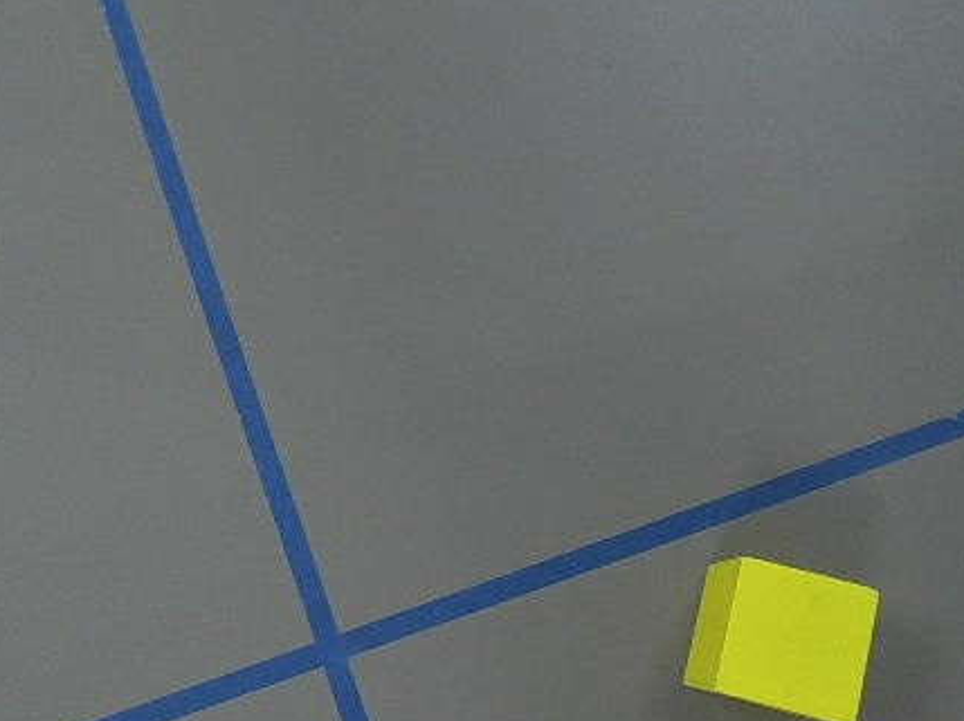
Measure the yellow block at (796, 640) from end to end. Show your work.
True span ≈ 5.9 cm
Opposite edges: (701, 617), (866, 658)
Span in the image = √((866 − 701)² + (658 − 617)²) = 170 px
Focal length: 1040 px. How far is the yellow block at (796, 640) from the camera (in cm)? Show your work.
Distance from the camera = focal length × true span ÷ span in the image = 1040 × 5.9 ÷ 170 = 36.1 cm
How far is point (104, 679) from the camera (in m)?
0.42
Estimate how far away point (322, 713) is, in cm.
41.6
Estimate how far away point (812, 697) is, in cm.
36.3
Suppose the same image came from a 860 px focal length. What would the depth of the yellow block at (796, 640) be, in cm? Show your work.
Distance from the camera = focal length × true span ÷ span in the image = 860 × 5.9 ÷ 170 = 29.8 cm
